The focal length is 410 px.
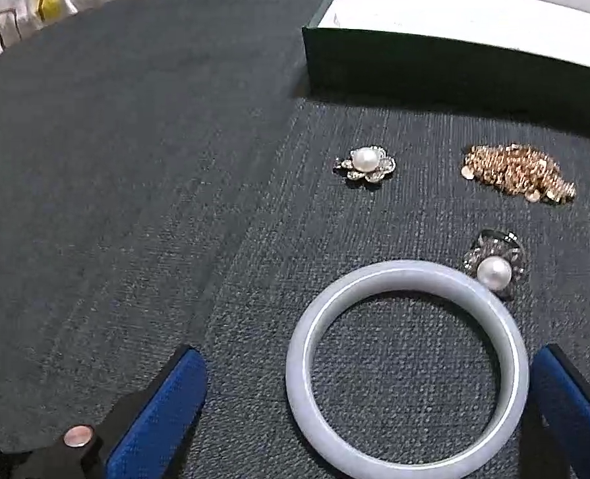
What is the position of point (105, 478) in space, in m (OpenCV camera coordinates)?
(-0.040, 0.046, 0.064)

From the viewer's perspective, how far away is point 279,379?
114mm

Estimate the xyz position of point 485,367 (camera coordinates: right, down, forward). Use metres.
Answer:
(0.055, 0.038, 0.106)

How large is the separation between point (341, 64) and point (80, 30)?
316 millimetres

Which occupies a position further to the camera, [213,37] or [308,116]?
[213,37]

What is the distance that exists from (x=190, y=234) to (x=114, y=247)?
3.4cm

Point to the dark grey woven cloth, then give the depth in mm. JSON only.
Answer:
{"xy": [105, 207], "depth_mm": 168}

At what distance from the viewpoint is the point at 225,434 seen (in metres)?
0.106

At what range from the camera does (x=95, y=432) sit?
7.4cm

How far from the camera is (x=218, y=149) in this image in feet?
0.589

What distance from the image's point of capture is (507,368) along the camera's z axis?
99mm

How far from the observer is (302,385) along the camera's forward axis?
0.345 ft

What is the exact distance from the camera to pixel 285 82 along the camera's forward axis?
0.678 feet

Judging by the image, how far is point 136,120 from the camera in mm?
205

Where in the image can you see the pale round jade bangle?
(407, 373)

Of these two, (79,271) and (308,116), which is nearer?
(79,271)

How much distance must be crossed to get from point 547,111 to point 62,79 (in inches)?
13.01

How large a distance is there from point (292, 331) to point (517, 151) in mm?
121
